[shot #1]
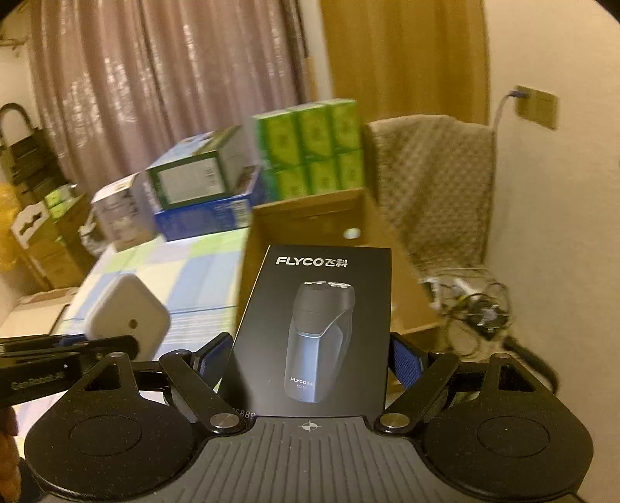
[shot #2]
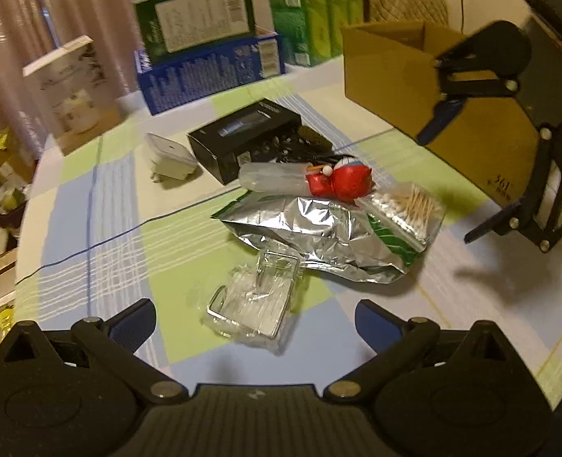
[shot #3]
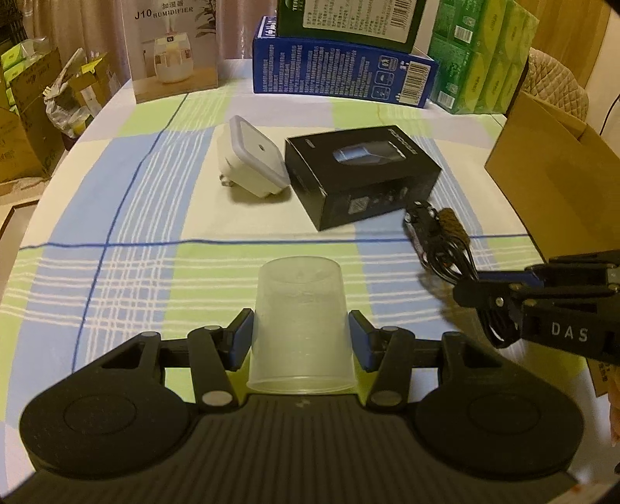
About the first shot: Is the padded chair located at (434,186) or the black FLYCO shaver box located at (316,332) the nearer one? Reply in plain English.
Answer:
Going with the black FLYCO shaver box.
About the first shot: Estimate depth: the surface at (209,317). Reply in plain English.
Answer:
About 49.8 cm.
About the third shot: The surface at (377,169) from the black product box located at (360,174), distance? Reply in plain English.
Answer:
~1.9 cm
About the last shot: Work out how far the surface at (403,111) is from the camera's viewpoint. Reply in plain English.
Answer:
About 39.3 cm from the camera.
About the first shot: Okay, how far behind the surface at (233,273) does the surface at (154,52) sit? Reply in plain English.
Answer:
The surface at (154,52) is farther by 49.3 cm.
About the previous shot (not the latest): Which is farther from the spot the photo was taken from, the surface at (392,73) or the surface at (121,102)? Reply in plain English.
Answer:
Looks like the surface at (121,102).
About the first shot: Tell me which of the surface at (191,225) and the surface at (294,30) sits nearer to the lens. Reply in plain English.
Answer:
That's the surface at (191,225).
